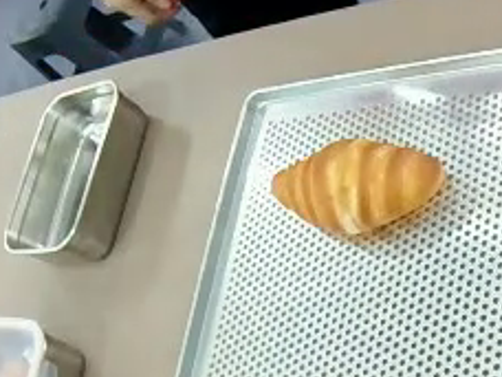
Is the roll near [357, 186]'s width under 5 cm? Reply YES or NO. NO
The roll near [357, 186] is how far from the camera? Maybe 56.2 cm.
